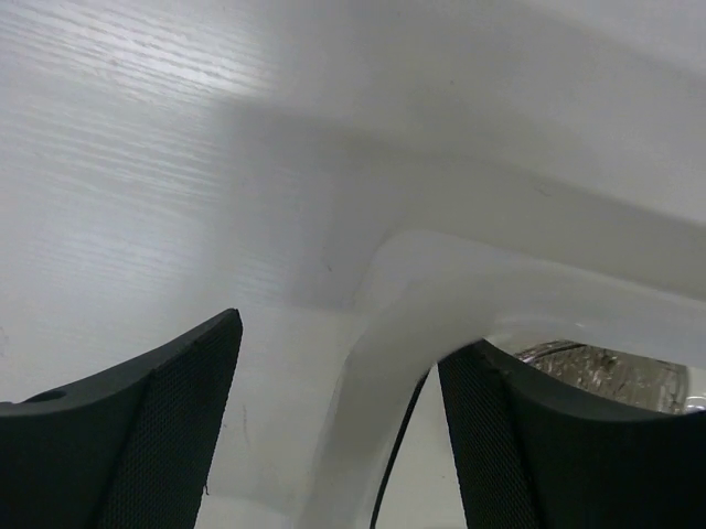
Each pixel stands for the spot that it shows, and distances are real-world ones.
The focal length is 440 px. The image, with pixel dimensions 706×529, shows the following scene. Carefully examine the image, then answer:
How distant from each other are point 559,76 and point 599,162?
4.7cm

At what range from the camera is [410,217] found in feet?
0.713

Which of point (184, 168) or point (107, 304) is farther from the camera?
point (107, 304)

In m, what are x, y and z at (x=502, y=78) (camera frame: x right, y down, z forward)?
(0.066, -0.084, 0.190)

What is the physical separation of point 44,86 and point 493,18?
0.187 meters

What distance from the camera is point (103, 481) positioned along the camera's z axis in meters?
0.069

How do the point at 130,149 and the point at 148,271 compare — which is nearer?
the point at 130,149

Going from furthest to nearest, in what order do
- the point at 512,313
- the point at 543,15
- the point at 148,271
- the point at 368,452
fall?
the point at 368,452
the point at 512,313
the point at 148,271
the point at 543,15

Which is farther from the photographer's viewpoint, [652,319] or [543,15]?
[652,319]

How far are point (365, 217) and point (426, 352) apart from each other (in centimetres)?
9.2

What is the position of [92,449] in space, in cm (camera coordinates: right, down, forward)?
(-4.0, 2.8, 6.6)

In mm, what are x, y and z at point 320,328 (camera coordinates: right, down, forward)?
(-18, 34, 245)

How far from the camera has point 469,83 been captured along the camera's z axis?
0.191m

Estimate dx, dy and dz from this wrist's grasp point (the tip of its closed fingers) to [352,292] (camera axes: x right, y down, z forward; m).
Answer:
(0.006, -0.004, 0.087)

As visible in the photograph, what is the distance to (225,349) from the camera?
0.131 meters

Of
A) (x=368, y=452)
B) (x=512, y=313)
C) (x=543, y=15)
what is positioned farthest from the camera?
(x=368, y=452)

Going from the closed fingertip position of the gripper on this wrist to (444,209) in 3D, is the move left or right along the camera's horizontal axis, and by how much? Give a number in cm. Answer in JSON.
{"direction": "right", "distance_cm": 5.1}

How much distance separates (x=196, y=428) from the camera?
108mm

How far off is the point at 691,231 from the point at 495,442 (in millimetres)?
217

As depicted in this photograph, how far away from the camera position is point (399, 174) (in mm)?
208

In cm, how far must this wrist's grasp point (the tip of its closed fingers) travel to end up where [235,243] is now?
9.0

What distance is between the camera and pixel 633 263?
9.29 inches

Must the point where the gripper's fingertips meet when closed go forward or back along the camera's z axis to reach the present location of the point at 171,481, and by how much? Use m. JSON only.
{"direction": "back", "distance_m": 0.055}

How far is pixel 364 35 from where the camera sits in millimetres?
182

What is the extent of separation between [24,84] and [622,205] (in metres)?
0.277

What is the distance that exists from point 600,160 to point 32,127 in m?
0.258

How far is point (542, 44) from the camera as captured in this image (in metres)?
0.185
